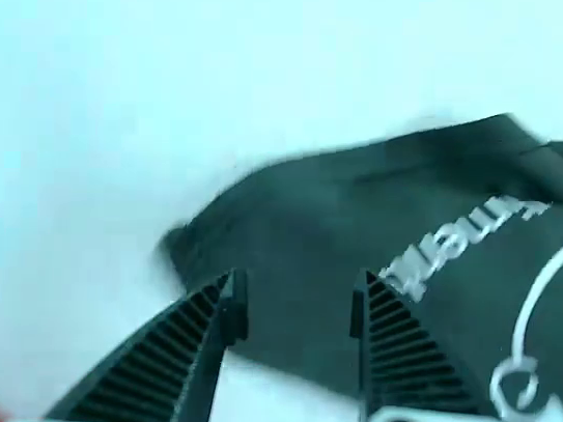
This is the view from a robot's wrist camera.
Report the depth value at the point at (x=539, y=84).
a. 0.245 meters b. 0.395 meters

a.

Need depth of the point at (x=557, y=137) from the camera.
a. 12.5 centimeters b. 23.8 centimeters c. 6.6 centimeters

b.

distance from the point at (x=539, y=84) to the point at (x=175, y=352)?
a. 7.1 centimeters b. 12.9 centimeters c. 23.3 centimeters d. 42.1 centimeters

c.

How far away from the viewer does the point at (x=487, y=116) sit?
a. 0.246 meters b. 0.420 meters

a.

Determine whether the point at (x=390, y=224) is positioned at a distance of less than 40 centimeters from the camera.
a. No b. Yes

b.

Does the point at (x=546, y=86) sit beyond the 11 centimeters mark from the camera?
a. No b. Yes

b.

